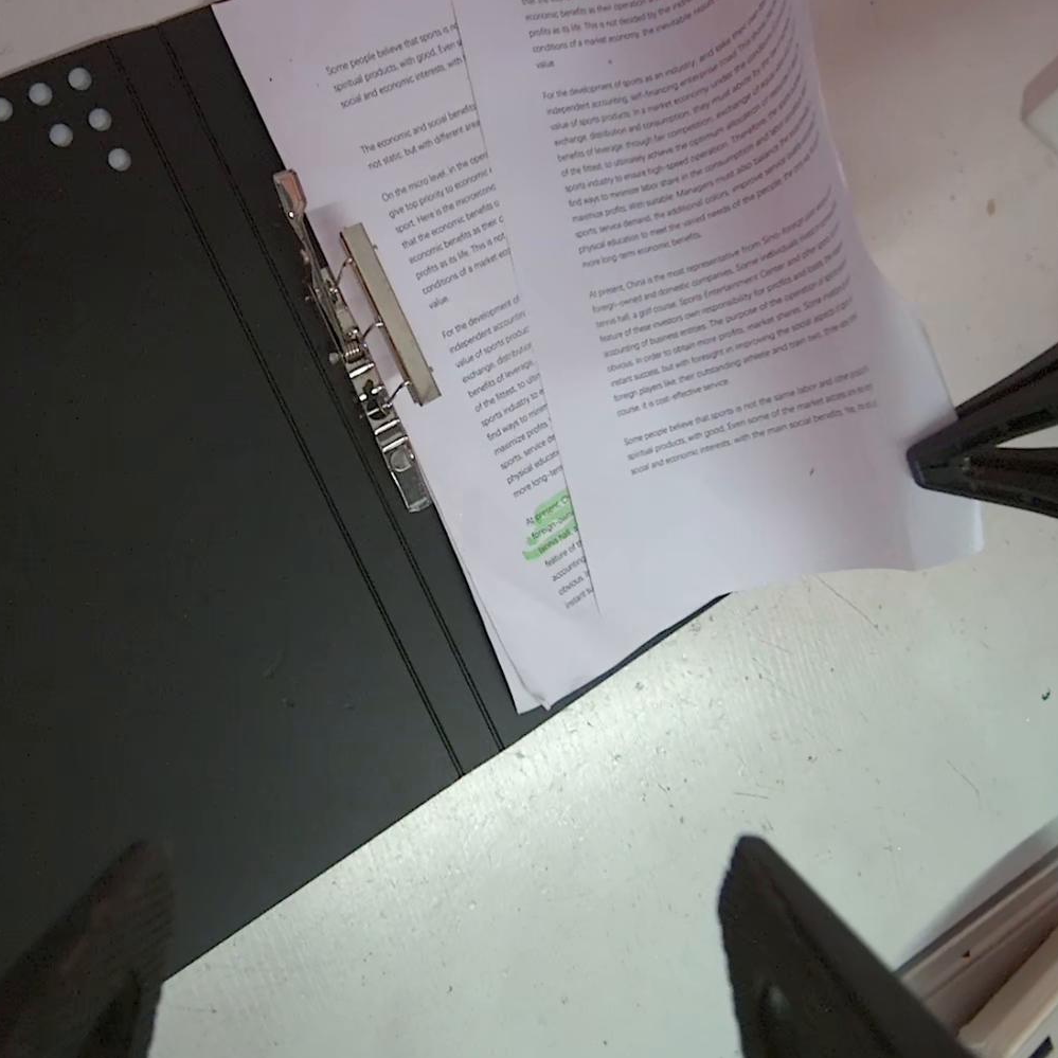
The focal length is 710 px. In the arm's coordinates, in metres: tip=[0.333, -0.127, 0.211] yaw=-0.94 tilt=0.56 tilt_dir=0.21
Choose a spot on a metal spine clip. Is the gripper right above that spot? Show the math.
Metal spine clip: at (355, 357)
Where the gripper would land: (301, 648)
Gap right in the picture ≈ 0.021 m
Gap up in the picture ≈ 0.110 m
Picture right, in the arm's axes = (cos(yaw), sin(yaw)) = (cos(-0.94), sin(-0.94)) = (0.590, -0.808)
Picture up, in the arm's axes = (-sin(yaw), cos(yaw)) = (0.808, 0.590)
Move = gap right × picture right + gap up × picture up = 0.021 × (0.590, -0.808) + 0.110 × (0.808, 0.590) = (0.101, 0.048) m
Target = tip + move = (0.333, -0.127) + (0.101, 0.048) = (0.434, -0.079) m
Length of the move = √(0.101² + 0.048²) = 0.112 m
Lined up (within 0.02 m)? 0.112 ≥ 0.02, so no
